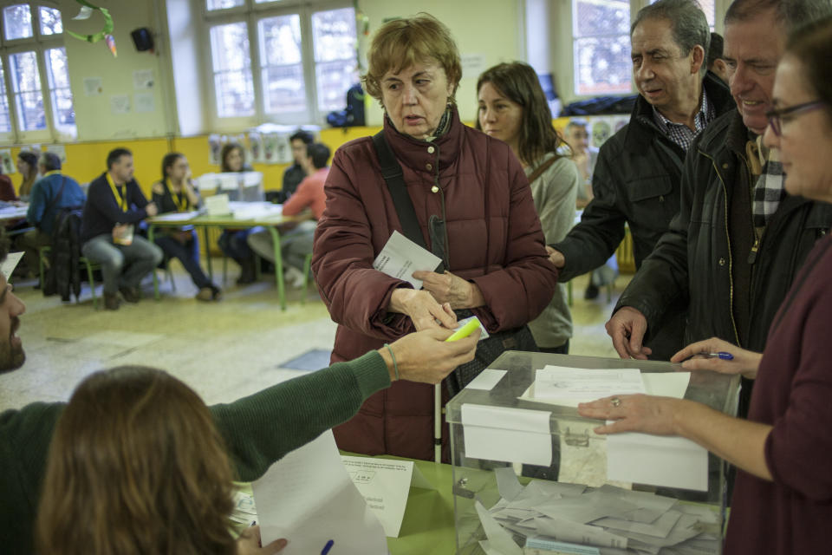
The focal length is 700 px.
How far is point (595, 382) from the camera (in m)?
1.121
